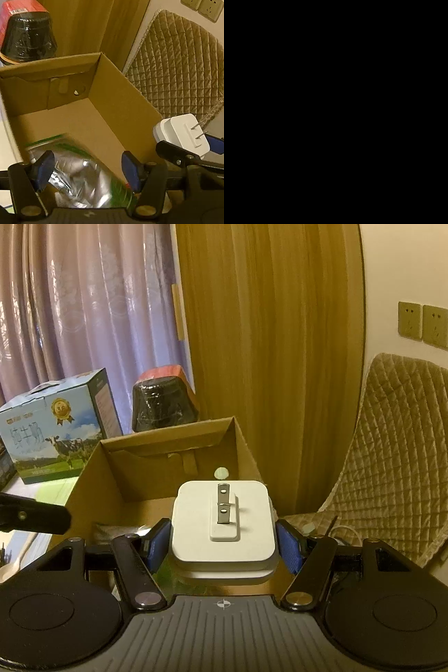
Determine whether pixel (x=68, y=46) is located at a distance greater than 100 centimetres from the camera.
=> No.
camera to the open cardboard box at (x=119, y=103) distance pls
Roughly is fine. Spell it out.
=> Thirty-seven centimetres.
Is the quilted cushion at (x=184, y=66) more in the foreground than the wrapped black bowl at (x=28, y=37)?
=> No.
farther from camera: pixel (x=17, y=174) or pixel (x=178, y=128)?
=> Pixel (x=178, y=128).
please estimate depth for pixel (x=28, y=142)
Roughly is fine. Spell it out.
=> Thirty-four centimetres.
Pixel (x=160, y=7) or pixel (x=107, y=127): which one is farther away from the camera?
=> Pixel (x=160, y=7).
